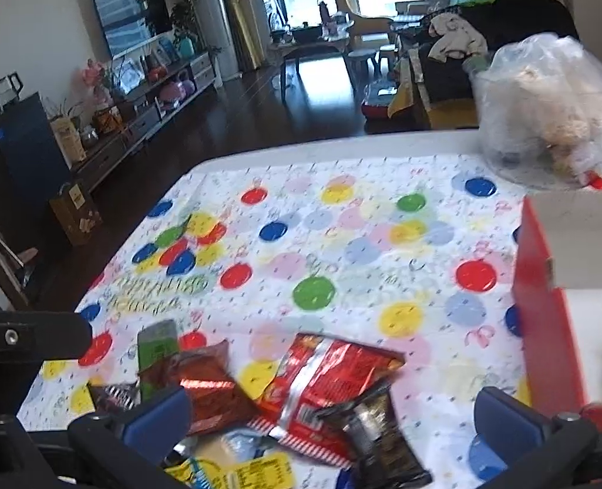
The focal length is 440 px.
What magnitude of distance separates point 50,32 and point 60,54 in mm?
192

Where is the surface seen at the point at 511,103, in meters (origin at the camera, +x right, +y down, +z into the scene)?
(0.262, -0.186, 0.494)

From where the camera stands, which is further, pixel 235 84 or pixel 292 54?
pixel 235 84

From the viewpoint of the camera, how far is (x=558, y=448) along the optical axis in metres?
0.07

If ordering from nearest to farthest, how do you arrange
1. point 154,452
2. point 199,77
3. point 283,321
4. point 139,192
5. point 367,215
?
point 154,452
point 283,321
point 367,215
point 139,192
point 199,77

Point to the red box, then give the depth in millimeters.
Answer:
(550, 335), 247 millimeters

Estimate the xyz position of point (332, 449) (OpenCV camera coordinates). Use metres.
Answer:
(0.021, 0.148, 0.294)

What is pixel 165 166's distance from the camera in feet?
9.43

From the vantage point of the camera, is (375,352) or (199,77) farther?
(199,77)

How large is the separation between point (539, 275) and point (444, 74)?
180.4 cm

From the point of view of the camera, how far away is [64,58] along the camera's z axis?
2685 mm

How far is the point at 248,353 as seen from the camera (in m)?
0.40

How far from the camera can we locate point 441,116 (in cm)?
198.5

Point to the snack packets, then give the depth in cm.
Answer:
[327, 376], 32.4 cm

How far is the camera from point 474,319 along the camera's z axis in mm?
370

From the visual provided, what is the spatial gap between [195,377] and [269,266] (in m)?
0.21

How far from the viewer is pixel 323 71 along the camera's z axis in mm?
4061

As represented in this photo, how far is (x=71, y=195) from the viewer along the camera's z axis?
221.2 centimetres

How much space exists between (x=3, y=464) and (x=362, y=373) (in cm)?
28.2
